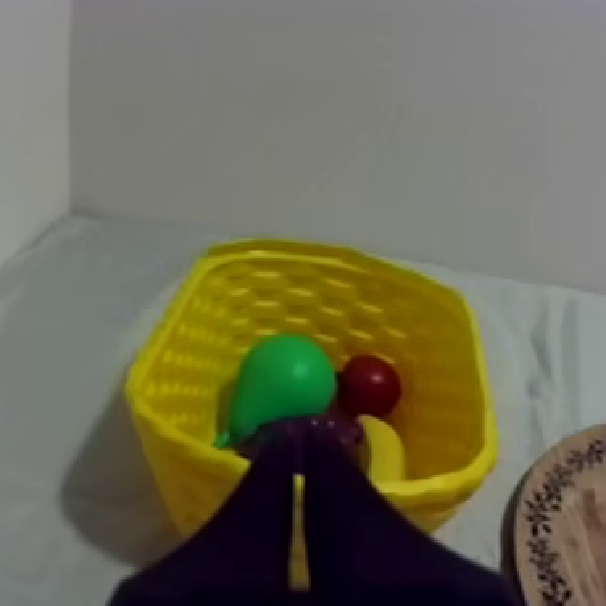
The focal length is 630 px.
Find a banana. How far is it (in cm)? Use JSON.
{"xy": [381, 453], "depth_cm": 38.0}
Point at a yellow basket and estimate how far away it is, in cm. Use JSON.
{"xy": [268, 287], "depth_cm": 45.9}
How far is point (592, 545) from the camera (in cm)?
35.6
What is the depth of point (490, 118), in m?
0.631
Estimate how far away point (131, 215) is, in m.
0.752
